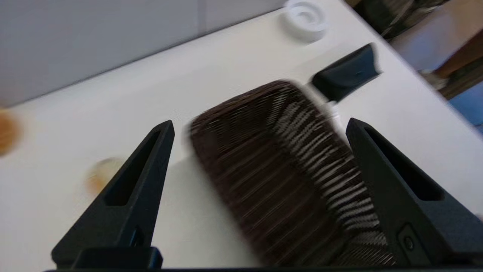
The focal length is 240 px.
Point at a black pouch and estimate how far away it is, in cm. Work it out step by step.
Location: (351, 72)
Opposite edges: (339, 59), (356, 88)
Apparent span = sqrt((356 - 339)**2 + (88 - 59)**2) = 34 px
Actual span ~ 7.1 cm
Depth = focal length * actual span / apparent span = 240 * 7.1 / 34 = 50.1 cm
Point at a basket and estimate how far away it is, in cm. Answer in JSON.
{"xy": [276, 157], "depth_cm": 42.0}
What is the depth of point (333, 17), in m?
0.616
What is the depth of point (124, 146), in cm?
39.7
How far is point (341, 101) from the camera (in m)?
0.502
